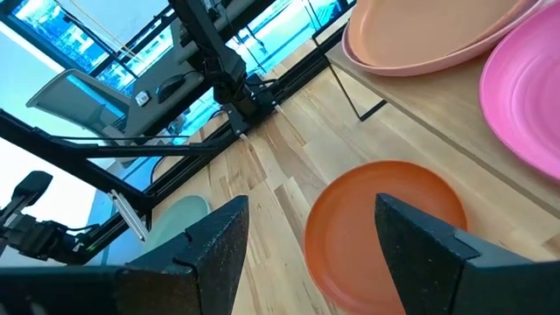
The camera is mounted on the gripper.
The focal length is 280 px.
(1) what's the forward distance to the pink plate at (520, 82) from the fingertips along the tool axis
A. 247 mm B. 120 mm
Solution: B.
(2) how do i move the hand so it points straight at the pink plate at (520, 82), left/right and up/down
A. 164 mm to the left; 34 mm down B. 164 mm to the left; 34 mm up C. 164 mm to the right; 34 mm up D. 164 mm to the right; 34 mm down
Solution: C.
